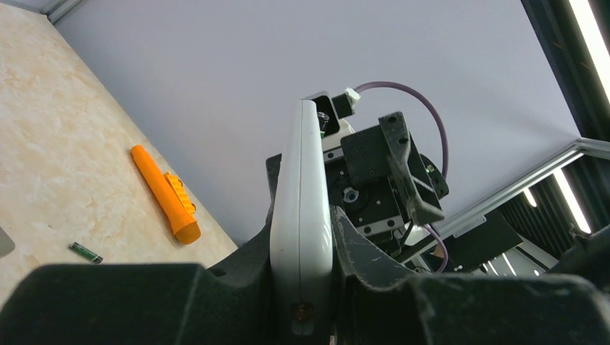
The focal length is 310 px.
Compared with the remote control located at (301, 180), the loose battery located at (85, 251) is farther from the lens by 31.3 cm.
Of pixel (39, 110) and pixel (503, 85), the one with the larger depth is pixel (503, 85).
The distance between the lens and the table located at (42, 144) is 46.7 cm.
